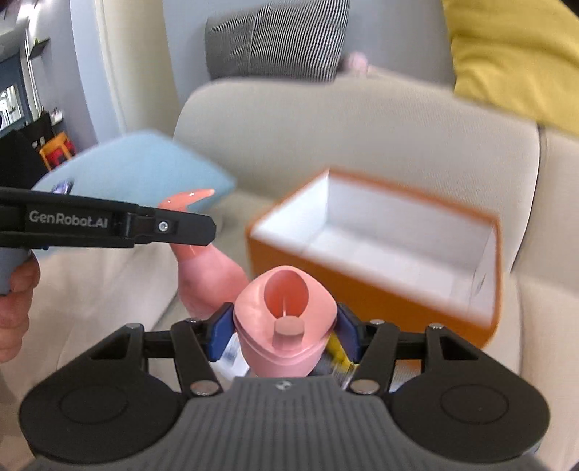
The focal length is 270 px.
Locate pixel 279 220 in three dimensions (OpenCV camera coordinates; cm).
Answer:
(-1.4, -2.1, 37.5)

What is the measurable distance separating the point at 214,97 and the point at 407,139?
0.540 meters

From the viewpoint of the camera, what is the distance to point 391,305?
0.777 ft

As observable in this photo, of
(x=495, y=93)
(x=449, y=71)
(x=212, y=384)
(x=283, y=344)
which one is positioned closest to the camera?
(x=212, y=384)

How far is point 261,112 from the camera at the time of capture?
24.09 inches

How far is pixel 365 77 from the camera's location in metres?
0.527

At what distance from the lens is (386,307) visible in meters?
0.241

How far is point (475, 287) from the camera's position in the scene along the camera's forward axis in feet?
1.067

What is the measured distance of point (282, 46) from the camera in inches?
21.90

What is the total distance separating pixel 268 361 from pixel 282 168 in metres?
0.546

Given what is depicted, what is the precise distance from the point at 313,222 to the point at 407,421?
427 mm

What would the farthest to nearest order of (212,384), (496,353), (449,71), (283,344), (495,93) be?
(449,71)
(495,93)
(496,353)
(283,344)
(212,384)

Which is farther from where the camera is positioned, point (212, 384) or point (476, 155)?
point (476, 155)

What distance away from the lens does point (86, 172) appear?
478mm

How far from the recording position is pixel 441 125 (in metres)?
0.412

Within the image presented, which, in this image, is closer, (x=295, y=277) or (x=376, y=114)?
(x=295, y=277)

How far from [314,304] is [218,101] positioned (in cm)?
72.1

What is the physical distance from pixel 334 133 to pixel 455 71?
313 mm

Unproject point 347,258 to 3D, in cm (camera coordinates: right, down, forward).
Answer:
(9.6, 3.8, 44.3)

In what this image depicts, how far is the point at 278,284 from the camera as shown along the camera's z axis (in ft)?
0.450

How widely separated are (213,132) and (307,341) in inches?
28.40

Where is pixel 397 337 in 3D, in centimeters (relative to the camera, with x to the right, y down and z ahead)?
(3.7, 3.4, 8.2)

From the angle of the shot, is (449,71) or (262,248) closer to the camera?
(262,248)
